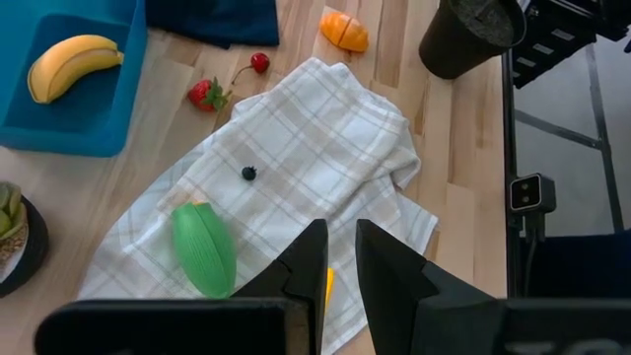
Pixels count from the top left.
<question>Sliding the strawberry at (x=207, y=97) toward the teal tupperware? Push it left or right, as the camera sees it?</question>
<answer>left</answer>
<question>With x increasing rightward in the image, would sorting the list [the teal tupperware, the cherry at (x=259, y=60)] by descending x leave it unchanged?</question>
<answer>no</answer>
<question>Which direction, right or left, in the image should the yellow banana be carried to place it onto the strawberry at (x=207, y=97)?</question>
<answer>right</answer>
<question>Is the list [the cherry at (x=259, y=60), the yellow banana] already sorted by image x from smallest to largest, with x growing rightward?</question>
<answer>no</answer>
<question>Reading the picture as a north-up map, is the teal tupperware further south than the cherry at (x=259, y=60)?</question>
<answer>yes</answer>
